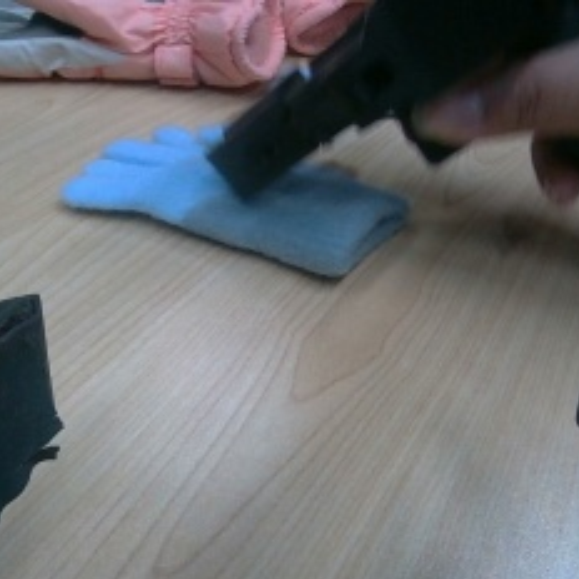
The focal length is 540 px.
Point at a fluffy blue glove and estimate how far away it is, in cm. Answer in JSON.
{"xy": [318, 218], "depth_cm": 19.9}
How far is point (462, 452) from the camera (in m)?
0.14
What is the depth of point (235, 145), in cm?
19.1
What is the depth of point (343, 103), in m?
0.17
